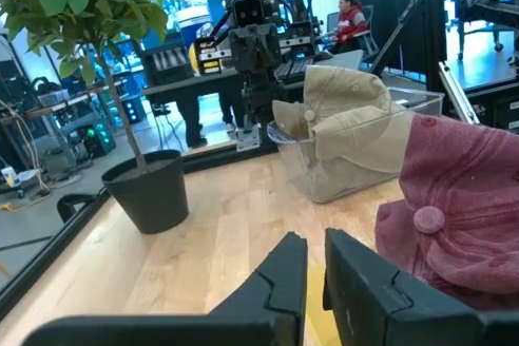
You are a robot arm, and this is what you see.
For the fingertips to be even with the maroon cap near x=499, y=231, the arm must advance 3.1in.
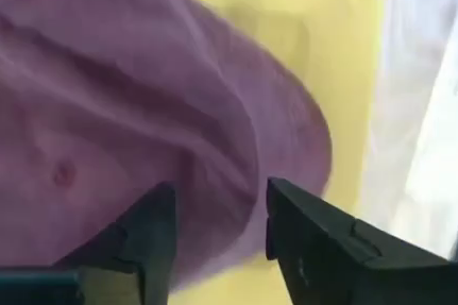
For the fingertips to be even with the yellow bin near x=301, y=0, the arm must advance 5.4in.
